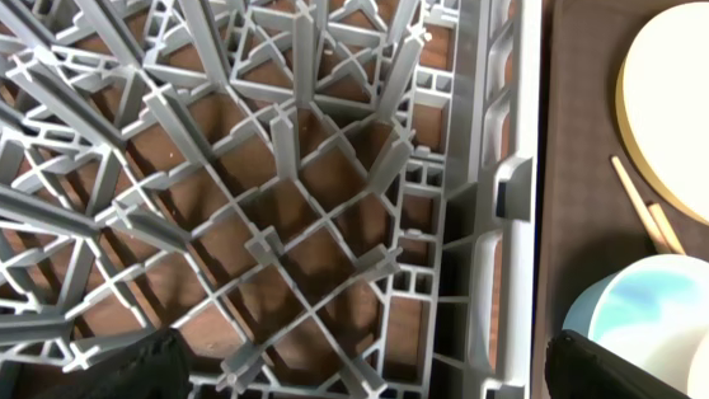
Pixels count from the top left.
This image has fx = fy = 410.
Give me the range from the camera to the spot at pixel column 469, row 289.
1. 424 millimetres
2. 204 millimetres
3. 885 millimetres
2.
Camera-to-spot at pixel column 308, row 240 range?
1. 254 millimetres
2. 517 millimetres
1.
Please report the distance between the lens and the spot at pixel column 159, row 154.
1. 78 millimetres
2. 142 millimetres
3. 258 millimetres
3.
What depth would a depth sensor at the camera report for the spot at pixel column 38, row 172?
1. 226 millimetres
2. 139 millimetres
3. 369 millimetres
1.
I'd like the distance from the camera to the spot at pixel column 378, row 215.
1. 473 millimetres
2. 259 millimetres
2.
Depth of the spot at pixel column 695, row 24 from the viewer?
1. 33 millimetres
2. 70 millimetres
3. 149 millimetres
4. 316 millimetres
4.
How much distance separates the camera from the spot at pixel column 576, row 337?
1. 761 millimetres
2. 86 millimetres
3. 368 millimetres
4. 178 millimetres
2.
